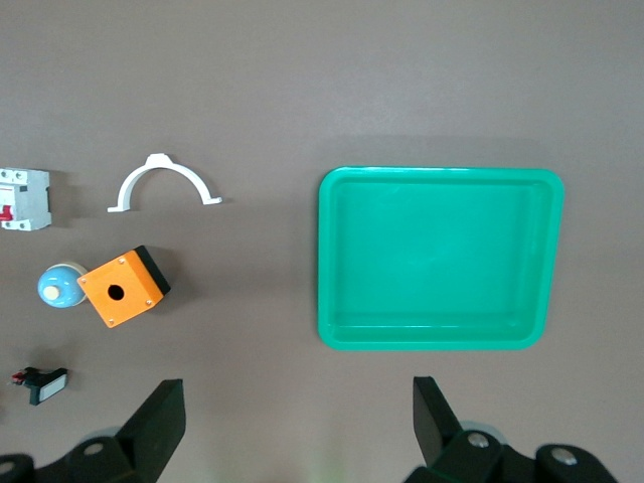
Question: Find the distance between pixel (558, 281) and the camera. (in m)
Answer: 0.577

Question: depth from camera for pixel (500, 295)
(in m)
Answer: 0.579

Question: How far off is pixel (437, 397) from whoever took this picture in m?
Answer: 0.128

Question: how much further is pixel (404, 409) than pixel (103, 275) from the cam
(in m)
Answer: 0.127

